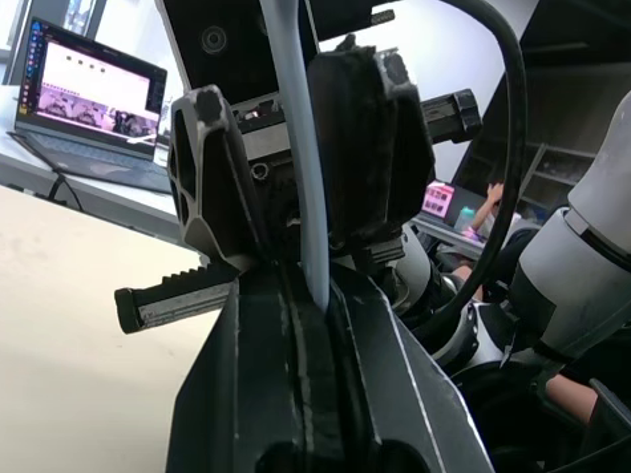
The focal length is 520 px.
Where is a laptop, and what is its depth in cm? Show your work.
Location: (90, 98)
Edge pixels: (20, 91), (159, 116)
Apparent size = sqrt((159 - 20)^2 + (116 - 91)^2) = 141 px
Real size ≈ 28.7 cm
Depth = focal length * real size / apparent size = 520 * 28.7 / 141 = 105.8 cm
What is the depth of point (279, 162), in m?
0.14
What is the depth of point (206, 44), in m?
0.17
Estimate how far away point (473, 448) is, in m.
0.06
